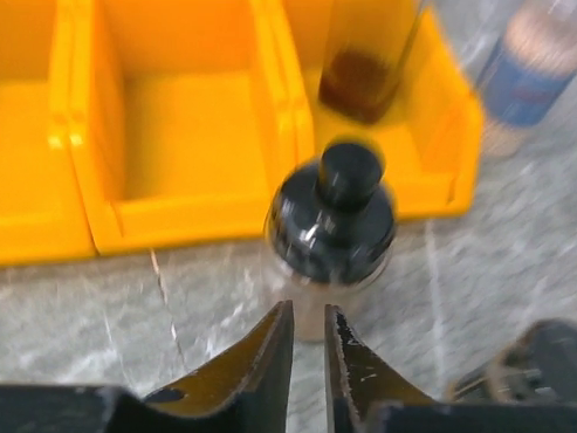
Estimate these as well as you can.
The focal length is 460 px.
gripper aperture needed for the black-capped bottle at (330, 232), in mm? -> Close to 57 millimetres.
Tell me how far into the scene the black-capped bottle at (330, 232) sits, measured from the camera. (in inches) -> Roughly 7.7 inches.
